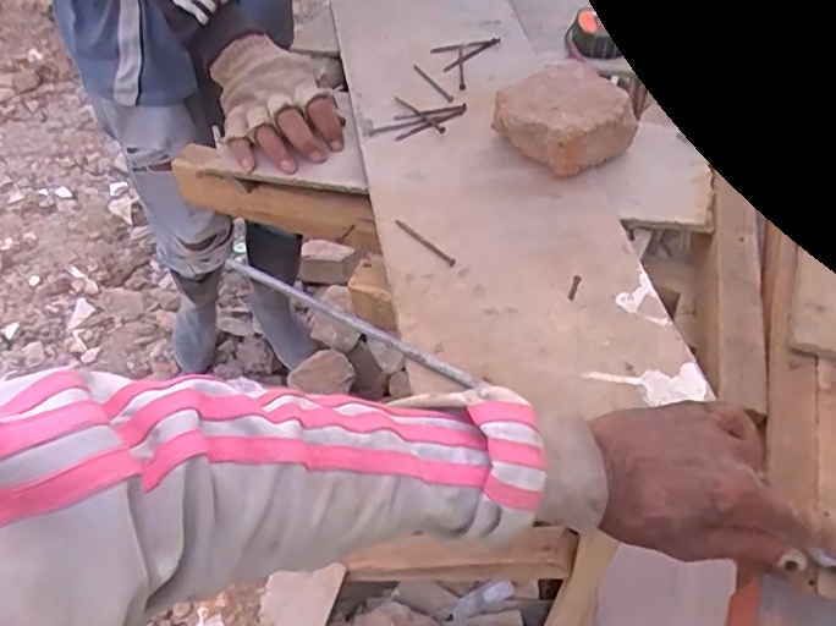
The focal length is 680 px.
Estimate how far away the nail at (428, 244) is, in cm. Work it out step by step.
Edges: (395, 219), (454, 265)
Physical size ≈ 6.2 cm
Size in pixels = √((454 − 395)² + (265 − 219)²) = 75 px
Distance = focal length × physical size ÷ size in pixels = 680 × 6.2 ÷ 75 = 56.2 cm
